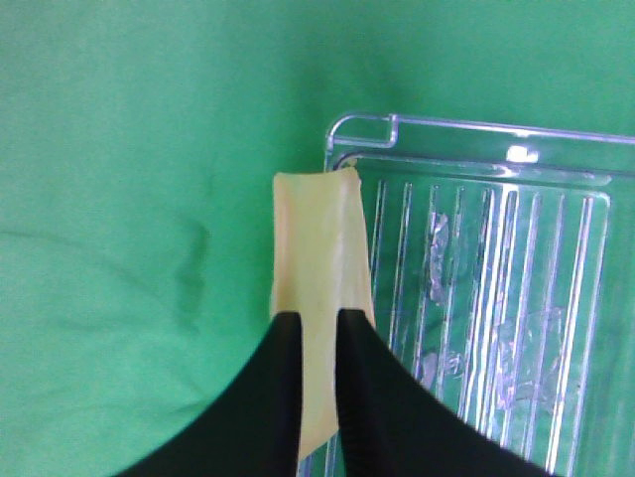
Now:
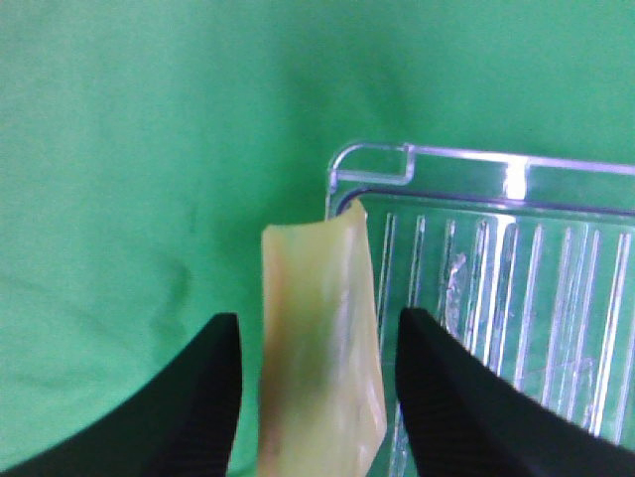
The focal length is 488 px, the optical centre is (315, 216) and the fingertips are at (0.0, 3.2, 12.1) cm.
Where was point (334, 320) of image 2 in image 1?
[332, 254]
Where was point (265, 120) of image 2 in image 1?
[273, 101]
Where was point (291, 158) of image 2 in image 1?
[294, 129]
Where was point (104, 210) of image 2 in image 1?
[134, 177]
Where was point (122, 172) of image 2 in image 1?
[150, 145]
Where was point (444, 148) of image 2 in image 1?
[425, 119]
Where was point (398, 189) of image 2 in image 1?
[384, 151]
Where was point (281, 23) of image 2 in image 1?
[286, 16]
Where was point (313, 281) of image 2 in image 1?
[314, 219]
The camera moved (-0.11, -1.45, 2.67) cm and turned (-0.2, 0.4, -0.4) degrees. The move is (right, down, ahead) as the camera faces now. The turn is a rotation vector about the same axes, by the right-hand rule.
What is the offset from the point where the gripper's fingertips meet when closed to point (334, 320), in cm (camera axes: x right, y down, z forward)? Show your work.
In image 1: (332, 254)
Lens distortion: small
Without the rotation = (332, 254) rotated by (0.2, -0.4, 0.4) degrees = (328, 252)
Disparity in y = 252 − 320 = -68 px
Pixels from centre = 252 − 216 = 36 px
Depth = (focal length × move down − pixels from centre × move ahead) / disparity = (488 × (-1.45) − 36 × 2.67) / (-68) = (-707.6 − 96.12) / (-68) = -803.72 / (-68) = 11.8 cm
Right of the camera = (x − centre x) × depth / focal length = (334 − 315) × 11.8 / 488 = 0.5 cm
Down from the camera = (y − centre y) × depth / focal length = (320 − 216) × 11.8 / 488 = 2.5 cm
Offset = (right, down, depth) − fingertips = (0.5, 2.5, 11.8) − (0.0, 3.2, 12.1) = (0.5, -0.7, -0.3) cm
If I closed now, would that point be between the fingertips? yes
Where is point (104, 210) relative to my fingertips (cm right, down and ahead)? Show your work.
In image 1: (134, 177)
Lens distortion: small
Without the rotation = (134, 177) rotated by (0.2, -0.4, 0.4) degrees = (130, 174)
Disparity in y = 174 − 210 = -36 px
Pixels from centre = 174 − 216 = -42 px
Depth = (focal length × move down − pixels from centre × move ahead) / disparity = (488 × (-1.45) − (-42) × 2.67) / (-36) = (-707.6 − (-112.14)) / (-36) = -595.46 / (-36) = 16.5 cm
Right of the camera = (x − centre x) × depth / focal length = (104 − 315) × 16.5 / 488 = -7.1 cm
Down from the camera = (y − centre y) × depth / focal length = (210 − 216) × 16.5 / 488 = -0.2 cm
Offset = (right, down, depth) − fingertips = (-7.1, -0.2, 16.5) − (0.0, 3.2, 12.1) = (-7.1, -3.4, 4.4) cm
If I closed now, would that point be between the fingertips? no
